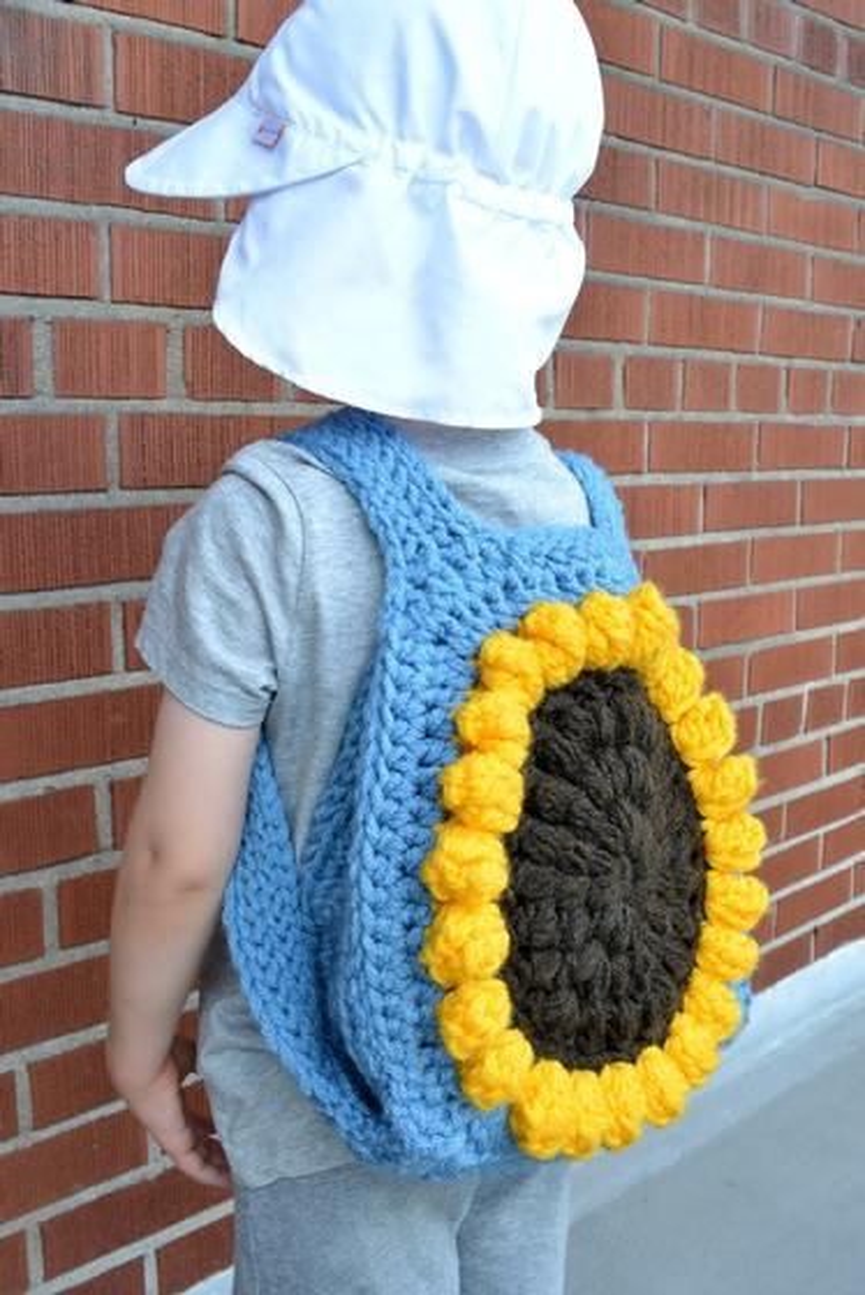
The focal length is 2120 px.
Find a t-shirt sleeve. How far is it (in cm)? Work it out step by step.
Location: (225, 595)
Endpoints: (204, 715), (250, 447)
Span in the image = √((250 − 204)² + (715 − 447)²) = 272 px
Actual span ≈ 13.0 cm
Distance = focal length × actual span / span in the image = 2120 × 13.0 / 272 = 101.3 cm
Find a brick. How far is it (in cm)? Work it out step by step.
Location: (121, 1219)
Endpoints: (45, 1249), (220, 1192)
Span in the image = √((220 − 45)² + (1249 − 1192)²) = 184 px
Actual span ≈ 12.8 cm
Distance = focal length × actual span / span in the image = 2120 × 12.8 / 184 = 147.5 cm
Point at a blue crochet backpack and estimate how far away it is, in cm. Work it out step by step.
Location: (500, 845)
Endpoints: (500, 1164), (563, 456)
Span in the image = √((563 − 500)² + (1164 − 456)²) = 711 px
Actual span ≈ 35.1 cm
Distance = focal length × actual span / span in the image = 2120 × 35.1 / 711 = 104.7 cm
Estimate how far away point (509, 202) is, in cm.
104.1
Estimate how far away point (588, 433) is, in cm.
175.1
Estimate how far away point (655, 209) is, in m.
1.797
